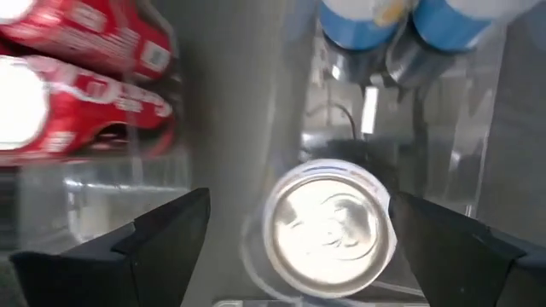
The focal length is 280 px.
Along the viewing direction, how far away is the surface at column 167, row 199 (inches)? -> Maybe 11.0 in.
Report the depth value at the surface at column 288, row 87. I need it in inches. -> Maybe 9.9 in.
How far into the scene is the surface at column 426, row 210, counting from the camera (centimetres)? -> Looks like 8.6 cm.
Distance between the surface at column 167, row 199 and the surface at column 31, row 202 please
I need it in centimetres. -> I get 18.1 cm.
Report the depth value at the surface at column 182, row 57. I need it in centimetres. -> Its depth is about 27.5 cm.
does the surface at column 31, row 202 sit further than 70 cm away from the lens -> No.
